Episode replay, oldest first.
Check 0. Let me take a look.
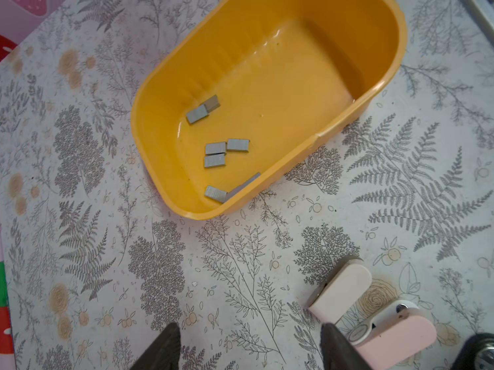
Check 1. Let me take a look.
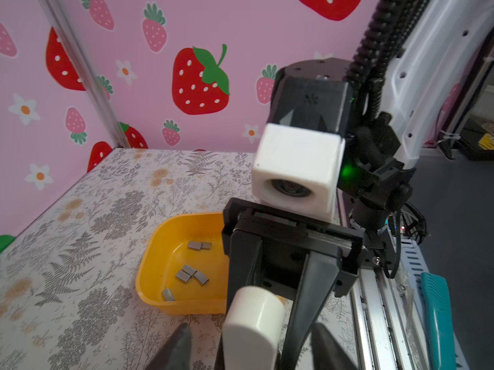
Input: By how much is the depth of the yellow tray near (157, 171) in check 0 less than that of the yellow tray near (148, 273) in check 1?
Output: 5.4 in
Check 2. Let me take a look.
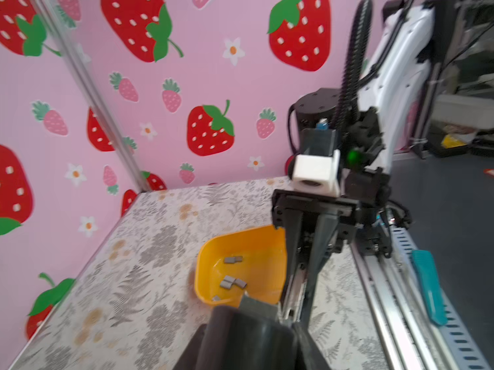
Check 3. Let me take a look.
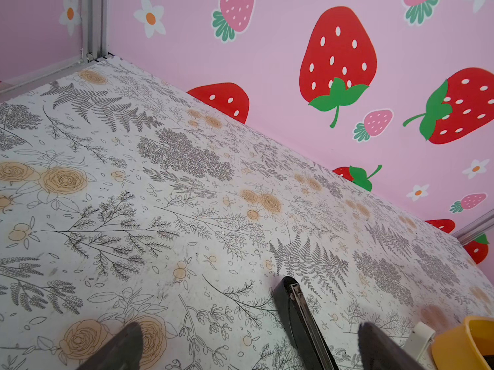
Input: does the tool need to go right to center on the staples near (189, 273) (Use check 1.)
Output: No
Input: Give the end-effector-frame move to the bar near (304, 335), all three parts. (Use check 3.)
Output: 2.2 in to the right; 5.0 in down; 3.5 in forward
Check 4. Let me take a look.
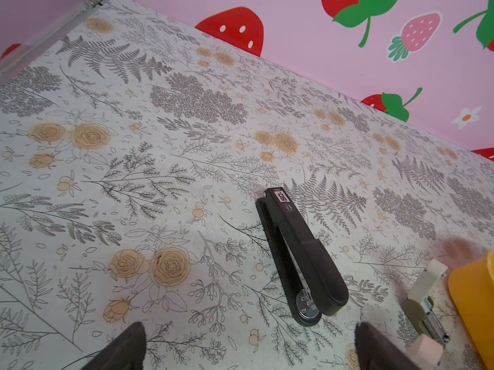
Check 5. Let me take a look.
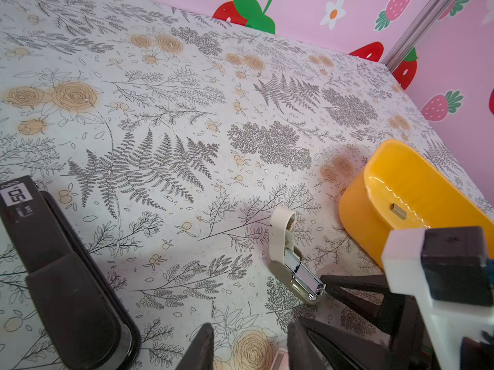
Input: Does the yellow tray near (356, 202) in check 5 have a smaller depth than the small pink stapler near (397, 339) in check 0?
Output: No
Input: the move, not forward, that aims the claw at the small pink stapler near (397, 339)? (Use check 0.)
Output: 4.5 in to the right; 3.0 in down
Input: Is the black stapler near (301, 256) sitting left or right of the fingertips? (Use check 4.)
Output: Right
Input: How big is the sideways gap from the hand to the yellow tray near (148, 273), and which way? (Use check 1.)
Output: 6.5 in to the left
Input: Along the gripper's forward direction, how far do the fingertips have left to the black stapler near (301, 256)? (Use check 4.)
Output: 4.7 in
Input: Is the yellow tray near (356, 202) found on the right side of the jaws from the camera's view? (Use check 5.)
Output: Yes
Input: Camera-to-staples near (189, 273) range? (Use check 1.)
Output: 15.6 in
